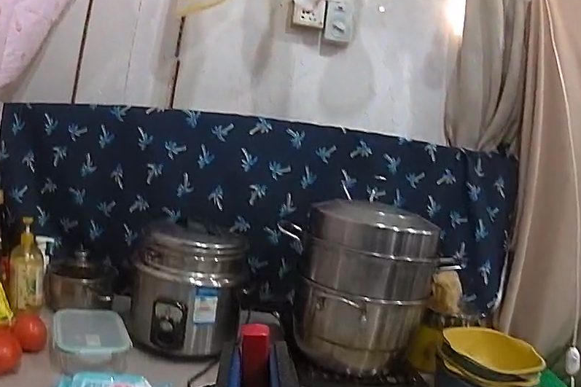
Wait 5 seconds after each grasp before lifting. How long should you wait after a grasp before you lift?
I should wait 5 seconds before lifting.
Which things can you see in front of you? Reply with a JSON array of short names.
["rice cooker", "stacked steamer pot", "small lidded pot", "tomatoes", "clear container with lid", "pump bottle", "yellow basket", "patterned cloth", "curtain", "wall socket"]
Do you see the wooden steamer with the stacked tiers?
It's metal, not wooden.
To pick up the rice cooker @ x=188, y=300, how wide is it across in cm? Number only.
21.8
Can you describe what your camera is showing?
A kitchen counter holds a rice cooker, a tall stacked metal steamer, tomatoes and containers in front of a dark blue patterned cloth.
